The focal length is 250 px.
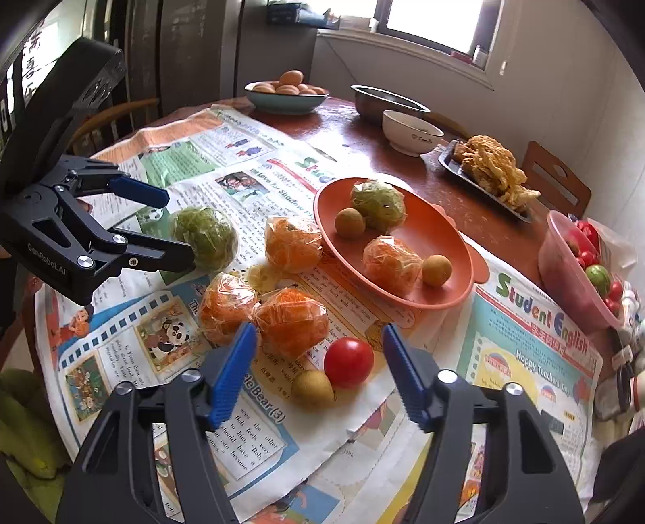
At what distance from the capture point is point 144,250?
0.331 ft

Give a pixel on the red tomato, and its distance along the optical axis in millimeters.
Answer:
(348, 361), 125 millimeters

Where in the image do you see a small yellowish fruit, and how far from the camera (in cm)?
[312, 389], 11.5 cm

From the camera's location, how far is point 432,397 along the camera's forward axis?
0.065 m

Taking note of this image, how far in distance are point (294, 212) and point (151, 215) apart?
0.142 metres

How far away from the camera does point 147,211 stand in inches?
7.77

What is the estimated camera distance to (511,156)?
0.329 m

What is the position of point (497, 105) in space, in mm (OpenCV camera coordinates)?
(837, -756, 751)

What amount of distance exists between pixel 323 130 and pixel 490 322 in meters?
0.393

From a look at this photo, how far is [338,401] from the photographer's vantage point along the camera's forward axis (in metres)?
0.129

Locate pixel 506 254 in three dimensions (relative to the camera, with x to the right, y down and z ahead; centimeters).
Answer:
(24.3, -1.5, 25.5)

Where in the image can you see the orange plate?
(439, 300)

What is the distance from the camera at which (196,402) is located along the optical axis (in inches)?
2.41

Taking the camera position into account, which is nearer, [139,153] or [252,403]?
[252,403]

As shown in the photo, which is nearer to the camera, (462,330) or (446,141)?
(462,330)

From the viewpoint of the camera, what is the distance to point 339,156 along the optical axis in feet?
1.082

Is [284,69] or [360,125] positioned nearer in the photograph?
[360,125]

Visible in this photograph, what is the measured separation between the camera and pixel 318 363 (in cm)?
14.4

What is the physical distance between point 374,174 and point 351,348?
0.255m

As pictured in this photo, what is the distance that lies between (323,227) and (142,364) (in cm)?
17.0
